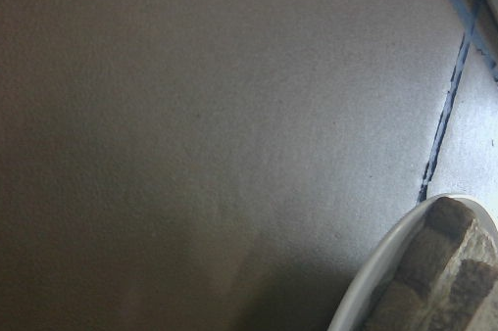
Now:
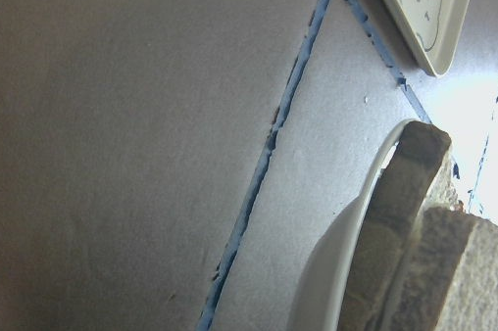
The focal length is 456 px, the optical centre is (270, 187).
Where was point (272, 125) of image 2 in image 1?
[423, 180]
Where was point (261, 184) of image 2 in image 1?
hidden
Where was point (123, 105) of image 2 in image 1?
[318, 181]
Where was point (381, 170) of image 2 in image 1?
moved
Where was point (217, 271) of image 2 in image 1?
hidden
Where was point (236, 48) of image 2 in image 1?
[398, 113]
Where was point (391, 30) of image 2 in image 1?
out of view
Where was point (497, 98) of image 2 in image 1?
out of view
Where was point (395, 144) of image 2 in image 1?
moved
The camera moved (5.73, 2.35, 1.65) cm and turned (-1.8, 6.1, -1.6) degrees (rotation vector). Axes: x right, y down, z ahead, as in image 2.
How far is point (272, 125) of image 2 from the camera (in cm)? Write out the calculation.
Match in image 1: (423, 180)
Lens distortion: small
Without the rotation = (423, 180) rotated by (1.8, -6.1, 1.6) degrees = (371, 170)
Parallax in x = 371 - 272 = 99 px
Pixels from centre = 371 - 270 = 101 px
Depth = (focal length * move right - pixels from centre * move ahead) / parallax = (456 * 5.73 - 101 * 1.65) / 99 = (2612.88 - 166.65) / 99 = 2446.23 / 99 = 24.7 cm
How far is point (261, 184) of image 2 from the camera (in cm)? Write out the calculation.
Match in image 1: hidden, so can't triangulate
Estimated depth ≈ 24.8 cm
